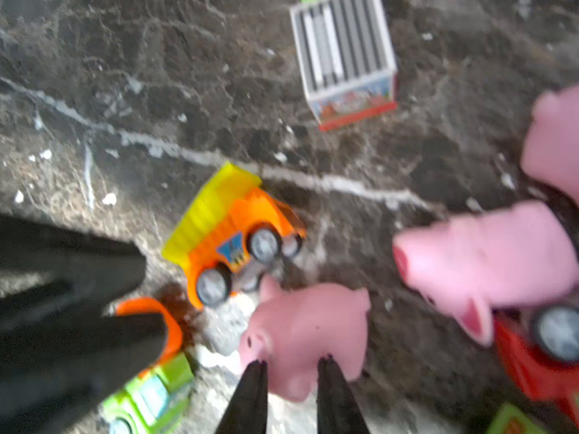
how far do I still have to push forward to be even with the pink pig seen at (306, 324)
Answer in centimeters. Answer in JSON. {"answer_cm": 0.6}
